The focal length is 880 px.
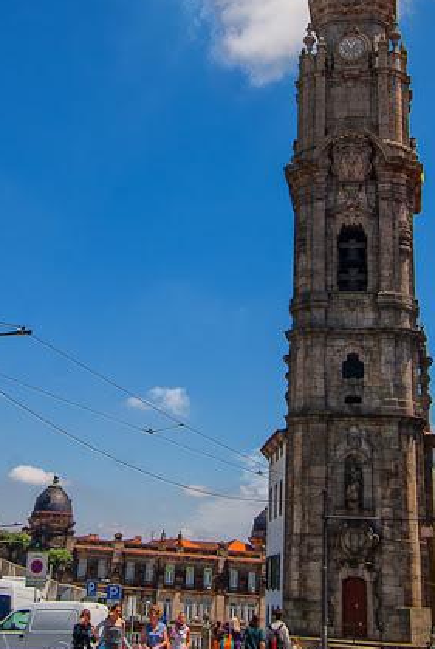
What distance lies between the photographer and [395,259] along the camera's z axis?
48.2 meters

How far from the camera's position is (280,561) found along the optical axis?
1936 inches

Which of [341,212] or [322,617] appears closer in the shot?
[322,617]

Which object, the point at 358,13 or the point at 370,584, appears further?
the point at 358,13

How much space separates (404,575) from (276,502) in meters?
13.0

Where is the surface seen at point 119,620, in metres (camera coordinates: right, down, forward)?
(-2.06, 6.24, 19.20)

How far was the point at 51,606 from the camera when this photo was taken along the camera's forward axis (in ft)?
86.6

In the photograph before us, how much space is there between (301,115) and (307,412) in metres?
18.4

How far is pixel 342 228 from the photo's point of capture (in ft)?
163

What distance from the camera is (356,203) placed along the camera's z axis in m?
49.5

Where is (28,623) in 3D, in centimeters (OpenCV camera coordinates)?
(-555, 875, 2668)

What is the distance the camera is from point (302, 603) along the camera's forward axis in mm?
43342

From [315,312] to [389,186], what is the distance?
28.1 ft

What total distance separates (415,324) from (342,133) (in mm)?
11671

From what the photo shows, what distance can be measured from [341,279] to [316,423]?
27.4 feet

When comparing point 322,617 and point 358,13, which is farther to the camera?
point 358,13

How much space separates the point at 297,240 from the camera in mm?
50064

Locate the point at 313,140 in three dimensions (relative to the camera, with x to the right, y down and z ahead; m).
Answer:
(5.62, -10.78, 50.94)

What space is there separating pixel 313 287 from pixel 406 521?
13.0 m

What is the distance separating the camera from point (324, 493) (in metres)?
40.5

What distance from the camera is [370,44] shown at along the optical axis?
2066 inches
